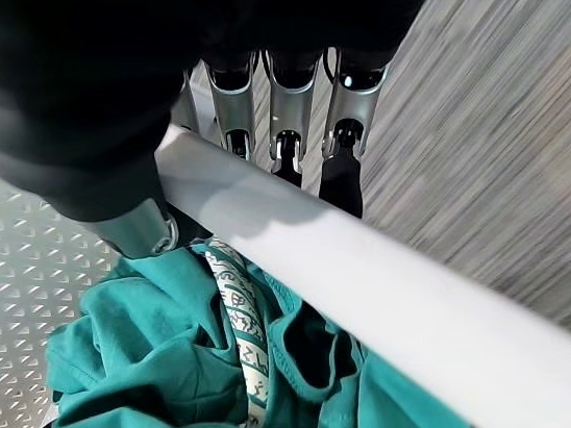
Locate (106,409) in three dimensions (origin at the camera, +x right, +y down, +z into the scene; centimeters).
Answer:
(-6.4, 7.0, 10.9)

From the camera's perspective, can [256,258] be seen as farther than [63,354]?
No

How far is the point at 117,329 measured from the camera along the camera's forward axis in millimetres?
142

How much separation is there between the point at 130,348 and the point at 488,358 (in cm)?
13.2

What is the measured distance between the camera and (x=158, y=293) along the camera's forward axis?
0.149 metres

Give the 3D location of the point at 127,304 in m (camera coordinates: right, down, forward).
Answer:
(-0.076, 0.044, 0.151)

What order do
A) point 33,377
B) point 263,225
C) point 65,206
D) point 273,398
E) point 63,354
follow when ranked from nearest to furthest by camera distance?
point 65,206 → point 263,225 → point 273,398 → point 63,354 → point 33,377

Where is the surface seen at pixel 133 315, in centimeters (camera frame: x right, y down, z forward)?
(-7.2, 4.8, 14.7)

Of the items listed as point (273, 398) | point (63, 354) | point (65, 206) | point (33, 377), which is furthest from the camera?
point (33, 377)

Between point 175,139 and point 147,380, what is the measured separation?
0.088 m

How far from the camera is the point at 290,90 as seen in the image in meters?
0.113

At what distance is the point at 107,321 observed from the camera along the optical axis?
0.145 m

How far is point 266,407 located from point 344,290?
62 mm

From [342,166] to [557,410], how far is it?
0.095m

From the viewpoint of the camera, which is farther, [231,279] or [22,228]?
[22,228]

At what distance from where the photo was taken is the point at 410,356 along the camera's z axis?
72 millimetres

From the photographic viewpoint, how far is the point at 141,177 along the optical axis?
6.5 centimetres

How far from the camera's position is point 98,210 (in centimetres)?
6.5

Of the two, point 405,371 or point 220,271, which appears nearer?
point 405,371

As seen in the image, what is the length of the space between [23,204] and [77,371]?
93mm

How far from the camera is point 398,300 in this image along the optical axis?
0.244 ft

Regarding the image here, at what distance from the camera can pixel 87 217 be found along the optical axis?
2.59 inches

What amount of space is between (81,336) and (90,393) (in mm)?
49
